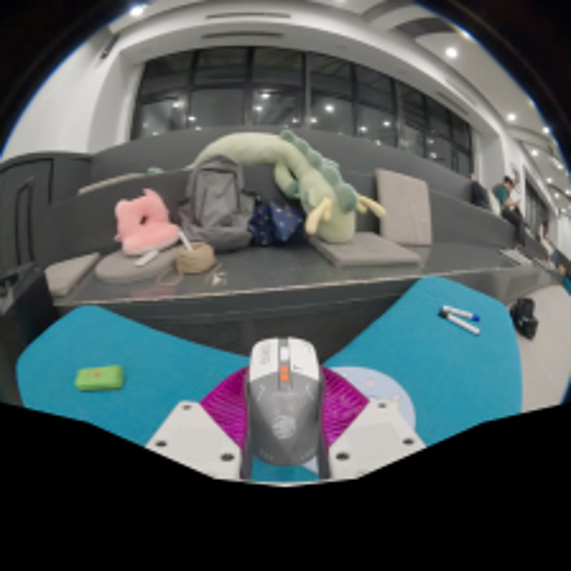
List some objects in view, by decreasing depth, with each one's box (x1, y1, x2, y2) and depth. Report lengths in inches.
1. gray seat cushion: [375, 168, 433, 245]; 47.6 in
2. dark blue bag: [250, 201, 306, 245]; 38.7 in
3. gray seat cushion: [308, 232, 421, 268]; 37.9 in
4. green dragon plush toy: [186, 130, 385, 242]; 37.0 in
5. gray backpack: [178, 155, 255, 252]; 34.8 in
6. pink plush pillow: [115, 189, 178, 255]; 34.6 in
7. gray seat cushion: [94, 247, 178, 283]; 26.5 in

